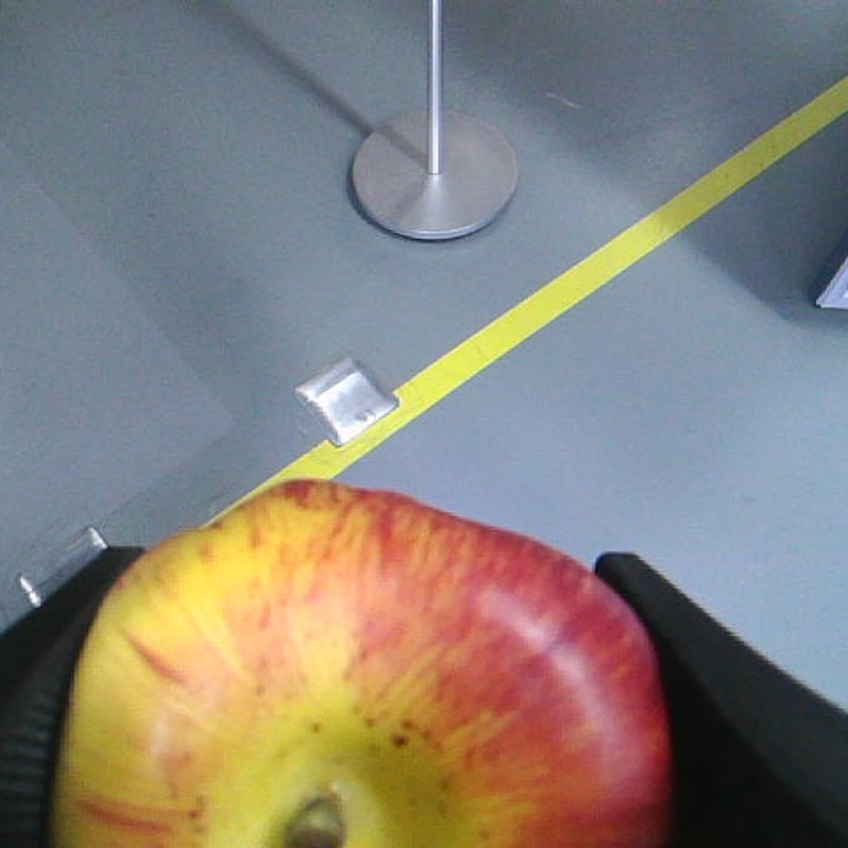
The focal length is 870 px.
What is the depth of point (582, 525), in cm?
116.6
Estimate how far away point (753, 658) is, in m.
0.09
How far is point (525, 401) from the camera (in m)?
1.26
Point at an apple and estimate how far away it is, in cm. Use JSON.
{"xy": [338, 666], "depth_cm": 9.2}
